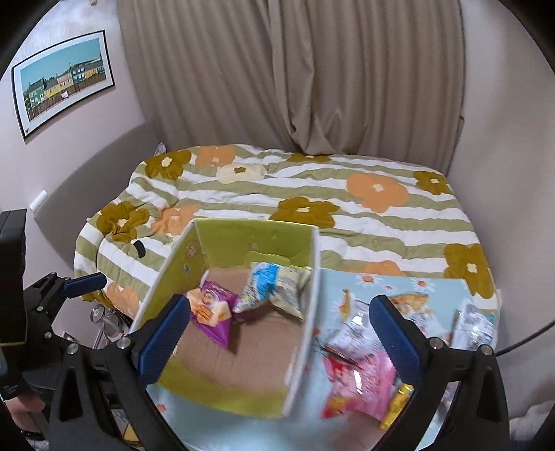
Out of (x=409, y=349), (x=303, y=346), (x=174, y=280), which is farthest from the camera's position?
(x=174, y=280)

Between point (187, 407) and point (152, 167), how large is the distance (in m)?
1.189

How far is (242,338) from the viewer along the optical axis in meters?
0.351

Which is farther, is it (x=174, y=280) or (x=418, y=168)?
(x=418, y=168)

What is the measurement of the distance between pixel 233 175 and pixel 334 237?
609 millimetres

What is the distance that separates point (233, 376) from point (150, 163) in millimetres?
1207

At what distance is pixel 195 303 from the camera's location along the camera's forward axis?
339 millimetres

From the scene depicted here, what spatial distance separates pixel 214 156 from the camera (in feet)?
3.852

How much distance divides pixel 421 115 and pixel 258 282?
1.345 meters

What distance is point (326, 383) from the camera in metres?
0.279

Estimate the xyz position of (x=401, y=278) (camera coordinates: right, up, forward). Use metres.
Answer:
(0.277, -0.095, 0.412)

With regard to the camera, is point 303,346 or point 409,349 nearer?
point 409,349

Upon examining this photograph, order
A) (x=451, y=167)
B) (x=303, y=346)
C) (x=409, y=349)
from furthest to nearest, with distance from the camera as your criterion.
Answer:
(x=451, y=167), (x=303, y=346), (x=409, y=349)

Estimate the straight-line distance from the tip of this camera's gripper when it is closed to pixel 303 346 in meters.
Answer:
0.144

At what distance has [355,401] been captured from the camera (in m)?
0.218

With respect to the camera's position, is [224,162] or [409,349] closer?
[409,349]

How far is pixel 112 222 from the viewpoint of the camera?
0.778m

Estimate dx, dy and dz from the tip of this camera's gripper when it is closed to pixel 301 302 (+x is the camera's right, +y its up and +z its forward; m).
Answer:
(0.037, -0.074, 0.209)

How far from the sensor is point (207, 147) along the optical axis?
1.188 metres

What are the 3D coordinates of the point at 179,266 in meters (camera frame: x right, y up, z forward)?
(-0.189, -0.059, 0.377)

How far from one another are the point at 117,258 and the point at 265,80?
121.7cm

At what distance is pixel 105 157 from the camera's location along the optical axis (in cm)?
89.6

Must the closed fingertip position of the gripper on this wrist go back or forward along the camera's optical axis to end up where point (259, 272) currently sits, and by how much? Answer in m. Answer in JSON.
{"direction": "forward", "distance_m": 0.223}

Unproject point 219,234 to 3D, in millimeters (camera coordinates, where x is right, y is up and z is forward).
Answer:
(-118, 3, 419)

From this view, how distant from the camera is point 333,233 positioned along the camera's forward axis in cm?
73.7

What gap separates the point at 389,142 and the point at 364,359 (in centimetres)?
131.1

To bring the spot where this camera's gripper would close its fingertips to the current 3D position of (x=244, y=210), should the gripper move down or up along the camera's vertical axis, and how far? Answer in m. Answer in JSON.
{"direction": "up", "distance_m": 0.146}
